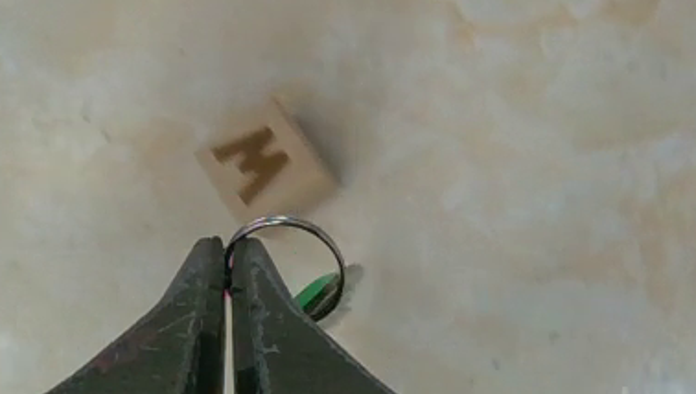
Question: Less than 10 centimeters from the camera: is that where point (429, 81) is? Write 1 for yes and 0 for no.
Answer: 0

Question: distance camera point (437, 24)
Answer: 26.1 centimeters

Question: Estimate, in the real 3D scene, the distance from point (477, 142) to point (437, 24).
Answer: 4.1 centimeters

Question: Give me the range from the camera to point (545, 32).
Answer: 25.6 centimeters

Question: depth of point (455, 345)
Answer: 24.9 centimeters

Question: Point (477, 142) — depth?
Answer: 25.5 centimeters

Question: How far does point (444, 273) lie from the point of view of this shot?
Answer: 25.2 centimeters

